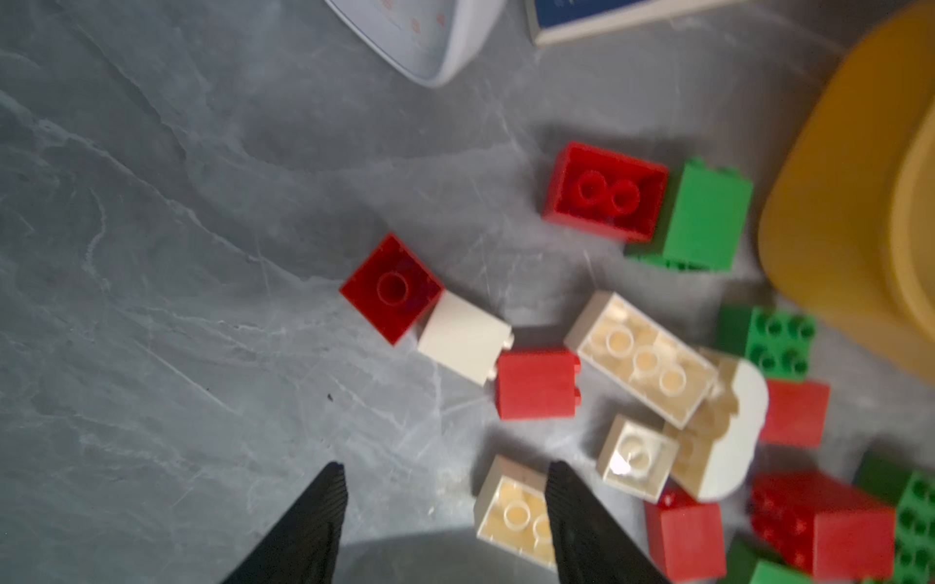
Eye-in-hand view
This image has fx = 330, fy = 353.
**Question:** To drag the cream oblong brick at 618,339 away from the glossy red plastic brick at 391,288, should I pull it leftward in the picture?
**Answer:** no

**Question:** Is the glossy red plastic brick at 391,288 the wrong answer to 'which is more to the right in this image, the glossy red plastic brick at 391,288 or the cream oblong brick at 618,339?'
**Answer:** yes

